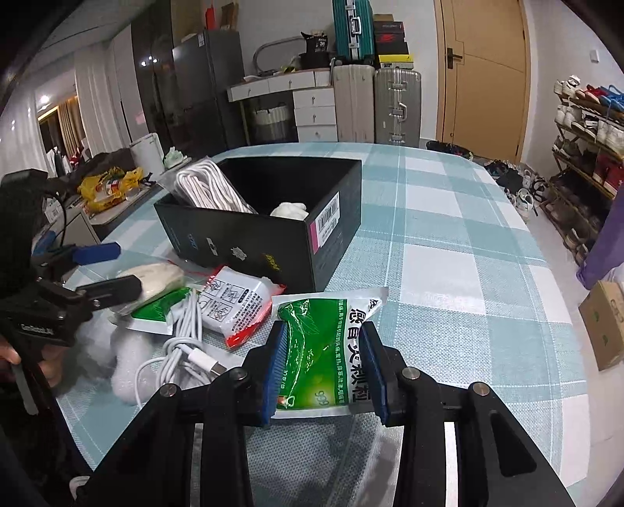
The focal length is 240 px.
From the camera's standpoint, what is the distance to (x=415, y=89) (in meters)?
1.244

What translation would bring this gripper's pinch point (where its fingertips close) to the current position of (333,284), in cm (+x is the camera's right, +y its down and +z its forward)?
(0.7, -2.4, 6.8)

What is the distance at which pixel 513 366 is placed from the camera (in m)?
0.123

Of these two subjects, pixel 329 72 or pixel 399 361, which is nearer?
pixel 399 361

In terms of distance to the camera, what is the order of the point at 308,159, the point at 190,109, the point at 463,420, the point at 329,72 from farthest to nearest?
the point at 190,109
the point at 329,72
the point at 308,159
the point at 463,420

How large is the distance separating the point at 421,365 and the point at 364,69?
1.887 m

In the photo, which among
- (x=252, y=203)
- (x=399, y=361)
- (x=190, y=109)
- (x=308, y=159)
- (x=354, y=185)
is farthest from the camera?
(x=190, y=109)

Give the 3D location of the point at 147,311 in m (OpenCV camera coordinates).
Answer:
(-0.134, 0.031, 0.143)

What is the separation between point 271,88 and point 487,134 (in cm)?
199.8

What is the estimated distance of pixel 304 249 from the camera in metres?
0.147

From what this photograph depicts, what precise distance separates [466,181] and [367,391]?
392 mm

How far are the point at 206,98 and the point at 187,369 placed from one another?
247.8cm

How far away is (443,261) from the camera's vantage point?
0.207 m

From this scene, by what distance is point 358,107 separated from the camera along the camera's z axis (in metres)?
1.490

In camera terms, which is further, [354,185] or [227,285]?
[354,185]

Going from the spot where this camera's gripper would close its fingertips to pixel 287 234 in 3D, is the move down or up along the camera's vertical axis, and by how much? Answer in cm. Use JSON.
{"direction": "up", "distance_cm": 5.8}

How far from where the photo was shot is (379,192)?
1.029ft

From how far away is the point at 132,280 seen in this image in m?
0.129

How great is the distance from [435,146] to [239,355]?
1.305m

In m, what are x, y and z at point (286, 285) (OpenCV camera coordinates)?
(-0.028, 0.012, 0.180)

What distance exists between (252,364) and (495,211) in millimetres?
348

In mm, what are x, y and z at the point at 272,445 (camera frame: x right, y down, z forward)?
(-29, 101, 108)

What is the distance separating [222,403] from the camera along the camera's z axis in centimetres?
6.2

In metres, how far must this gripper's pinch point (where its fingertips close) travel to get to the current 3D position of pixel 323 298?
0.021

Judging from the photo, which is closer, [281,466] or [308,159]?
[281,466]

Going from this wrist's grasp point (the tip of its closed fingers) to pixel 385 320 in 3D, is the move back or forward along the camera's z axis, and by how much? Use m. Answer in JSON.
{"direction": "forward", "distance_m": 0.039}

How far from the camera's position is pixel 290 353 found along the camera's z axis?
113mm
